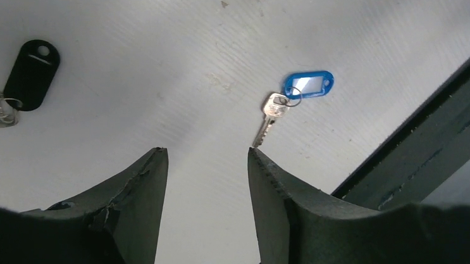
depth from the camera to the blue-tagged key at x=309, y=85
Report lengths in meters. roughly 0.233 meters
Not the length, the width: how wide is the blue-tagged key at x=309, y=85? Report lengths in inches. roughly 0.9 inches
